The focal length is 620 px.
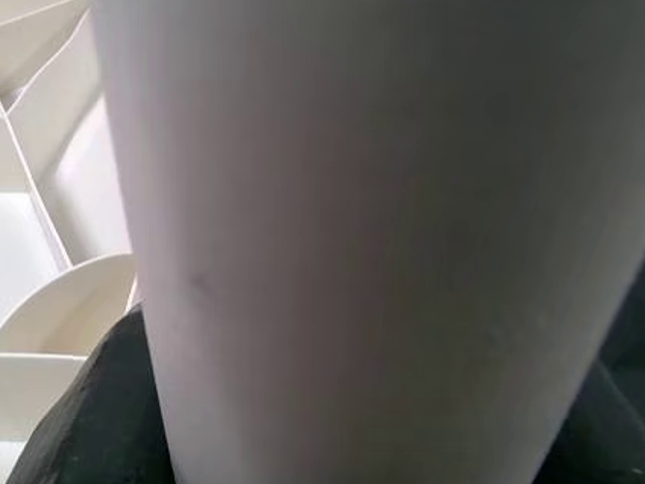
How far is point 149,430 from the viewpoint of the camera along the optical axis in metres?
0.057

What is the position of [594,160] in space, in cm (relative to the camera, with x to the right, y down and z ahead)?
(2.0, -0.6, 4.7)

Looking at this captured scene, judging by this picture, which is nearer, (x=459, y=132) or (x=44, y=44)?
(x=459, y=132)

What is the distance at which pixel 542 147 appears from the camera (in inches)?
1.79

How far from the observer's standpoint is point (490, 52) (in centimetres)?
4.2

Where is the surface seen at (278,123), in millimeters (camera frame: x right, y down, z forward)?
(-3, -9, 44)

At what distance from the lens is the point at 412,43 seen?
41 mm

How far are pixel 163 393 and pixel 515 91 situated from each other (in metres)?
0.039

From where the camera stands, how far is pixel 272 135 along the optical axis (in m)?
0.044

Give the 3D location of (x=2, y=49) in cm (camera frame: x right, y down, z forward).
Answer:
(-16.4, -9.9, 29.5)

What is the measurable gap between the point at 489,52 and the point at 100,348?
51 mm

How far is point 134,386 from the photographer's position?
60 mm

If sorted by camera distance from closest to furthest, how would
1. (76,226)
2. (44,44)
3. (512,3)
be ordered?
(512,3) → (76,226) → (44,44)

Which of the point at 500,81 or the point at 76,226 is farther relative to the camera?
the point at 76,226

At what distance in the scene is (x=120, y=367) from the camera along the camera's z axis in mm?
62

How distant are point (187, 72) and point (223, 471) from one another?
0.034 meters

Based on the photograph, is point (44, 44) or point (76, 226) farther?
point (44, 44)

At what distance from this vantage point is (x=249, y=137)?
45 millimetres

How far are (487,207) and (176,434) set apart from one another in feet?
0.112

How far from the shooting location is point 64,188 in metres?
0.223

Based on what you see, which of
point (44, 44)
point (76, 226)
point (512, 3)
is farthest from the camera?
point (44, 44)
